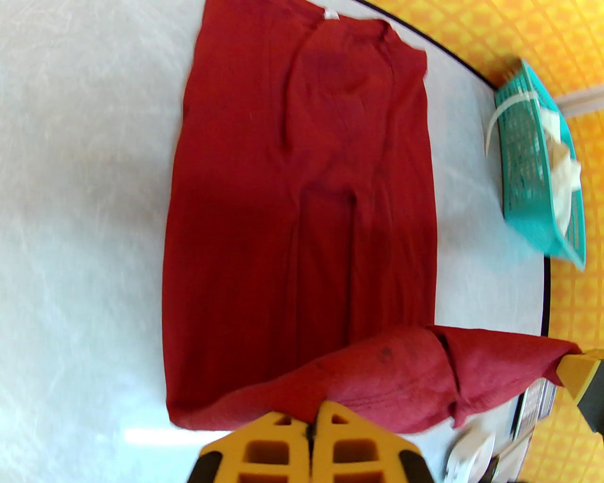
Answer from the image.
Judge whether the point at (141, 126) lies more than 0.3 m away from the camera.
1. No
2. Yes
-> 1. No
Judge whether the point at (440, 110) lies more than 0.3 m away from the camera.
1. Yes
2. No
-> 1. Yes
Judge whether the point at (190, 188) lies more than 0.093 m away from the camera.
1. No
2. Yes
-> 2. Yes
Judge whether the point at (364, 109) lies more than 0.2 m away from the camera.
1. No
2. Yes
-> 2. Yes
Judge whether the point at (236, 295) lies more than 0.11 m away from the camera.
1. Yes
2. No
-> 1. Yes
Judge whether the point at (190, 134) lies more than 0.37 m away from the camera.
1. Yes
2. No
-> 2. No
